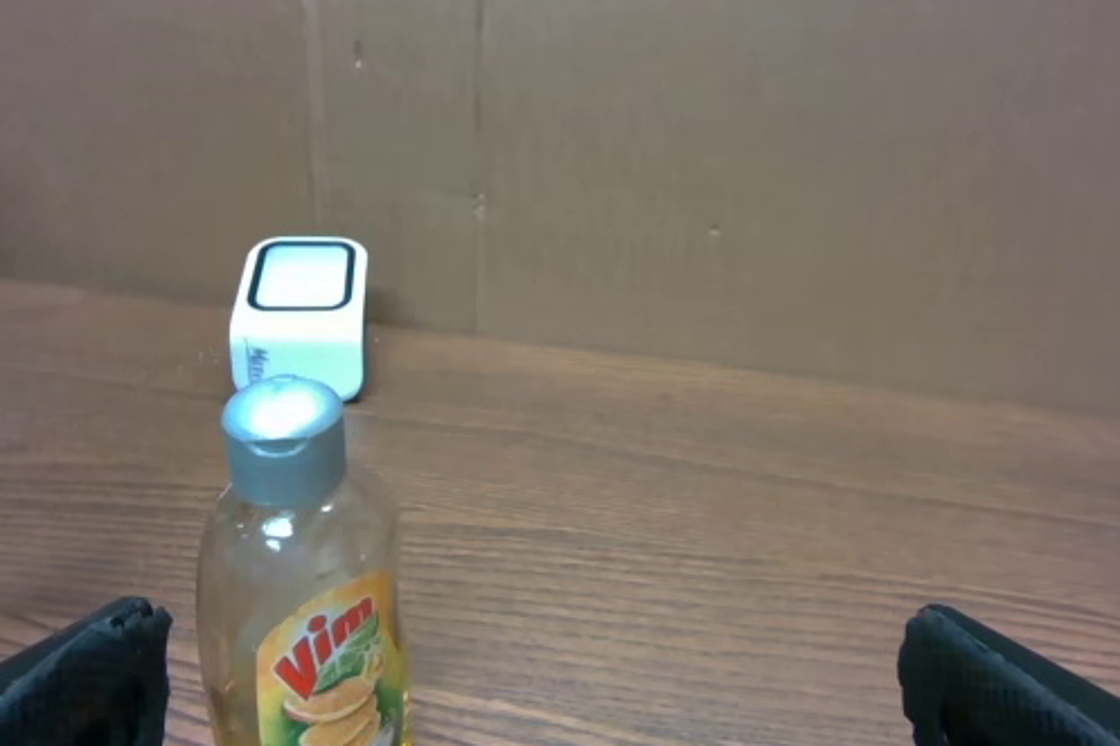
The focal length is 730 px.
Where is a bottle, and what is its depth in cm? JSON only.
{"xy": [300, 643], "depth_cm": 20.5}
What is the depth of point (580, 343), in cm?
64.1
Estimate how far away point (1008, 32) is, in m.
0.491
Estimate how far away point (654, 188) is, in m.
0.576
